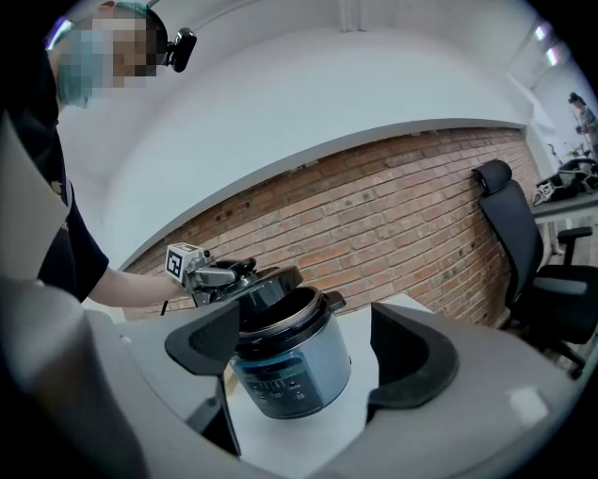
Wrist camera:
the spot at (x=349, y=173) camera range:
23 inches
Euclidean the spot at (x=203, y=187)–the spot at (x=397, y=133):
37 inches
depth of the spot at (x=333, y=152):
22 inches
